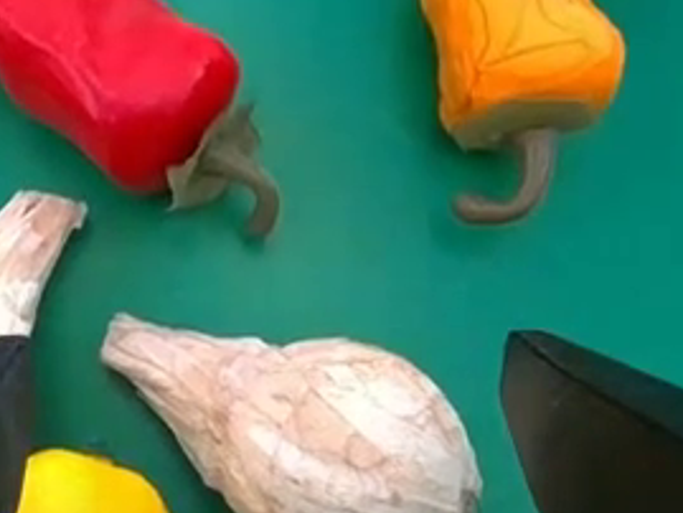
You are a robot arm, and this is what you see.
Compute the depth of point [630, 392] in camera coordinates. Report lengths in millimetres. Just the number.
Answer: 92
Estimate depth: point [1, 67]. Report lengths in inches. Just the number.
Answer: 6.4
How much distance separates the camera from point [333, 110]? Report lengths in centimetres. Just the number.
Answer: 19.2
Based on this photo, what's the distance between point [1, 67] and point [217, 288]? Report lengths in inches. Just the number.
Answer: 2.6
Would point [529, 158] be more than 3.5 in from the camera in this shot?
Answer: Yes.
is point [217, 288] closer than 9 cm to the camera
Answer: No.
